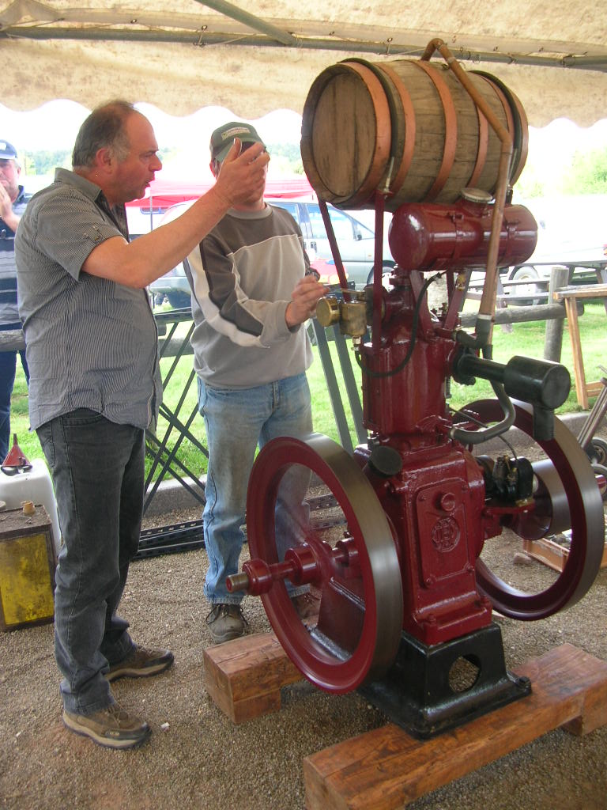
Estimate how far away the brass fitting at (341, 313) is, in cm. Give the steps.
Edges: (315, 315), (367, 315)
Physical size: about 13.2 cm
Size in the image = 367 - 315 = 52 px
Focal length: about 820 px
Distance = focal length * physical size / size in the image = 820 * 13.2 / 52 = 208.2 cm
